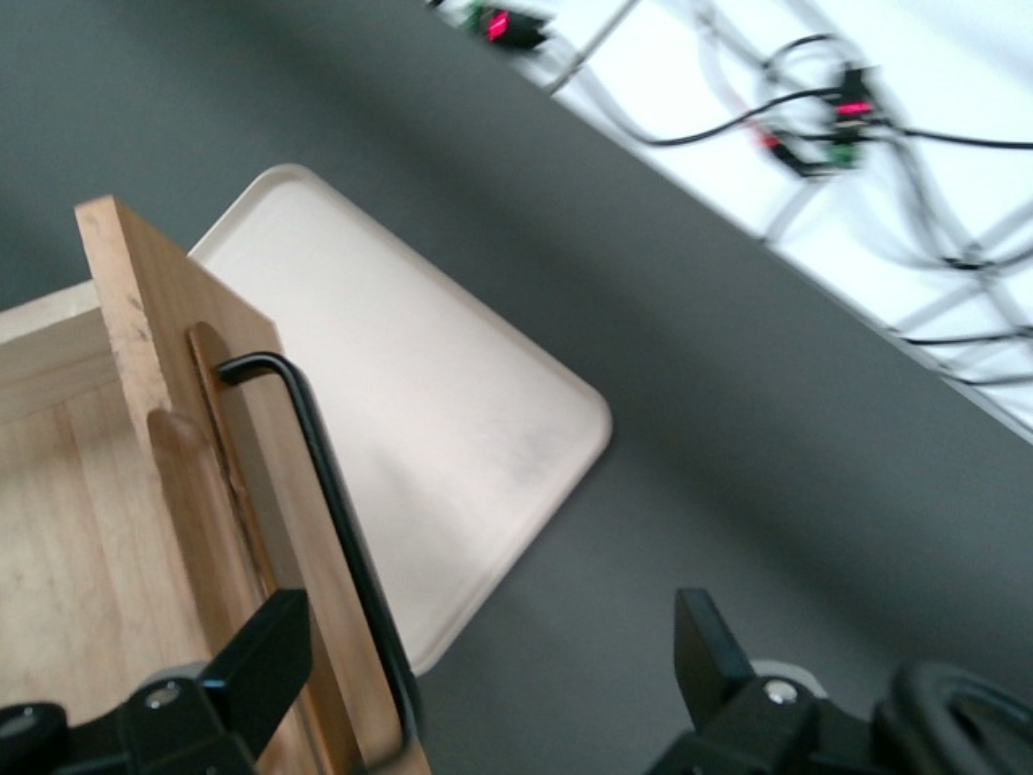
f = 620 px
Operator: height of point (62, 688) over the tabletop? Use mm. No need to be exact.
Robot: 242 millimetres.
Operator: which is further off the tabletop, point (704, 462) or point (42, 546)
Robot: Point (42, 546).
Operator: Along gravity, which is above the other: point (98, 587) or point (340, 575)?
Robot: Point (340, 575).
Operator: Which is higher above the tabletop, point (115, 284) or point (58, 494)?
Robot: Point (115, 284).
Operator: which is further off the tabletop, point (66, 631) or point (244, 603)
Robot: Point (244, 603).
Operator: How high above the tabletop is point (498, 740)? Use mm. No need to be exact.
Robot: 0 millimetres.
